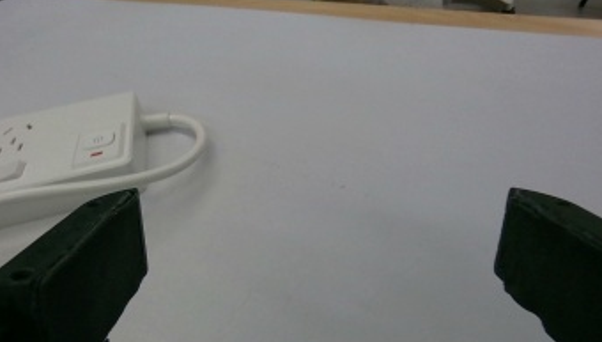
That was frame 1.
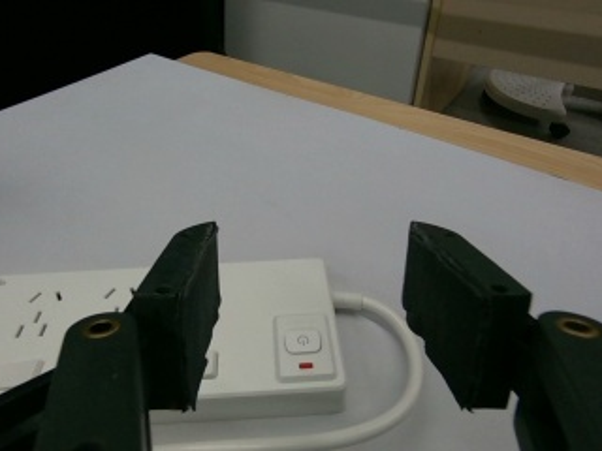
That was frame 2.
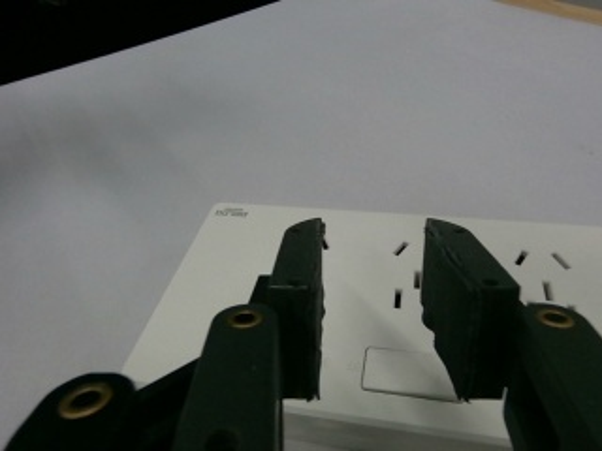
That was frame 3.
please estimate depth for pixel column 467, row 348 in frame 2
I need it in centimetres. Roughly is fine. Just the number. 8
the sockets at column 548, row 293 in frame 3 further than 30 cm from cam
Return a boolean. False
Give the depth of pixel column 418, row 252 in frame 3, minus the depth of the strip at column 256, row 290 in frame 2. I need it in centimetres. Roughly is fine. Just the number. -8
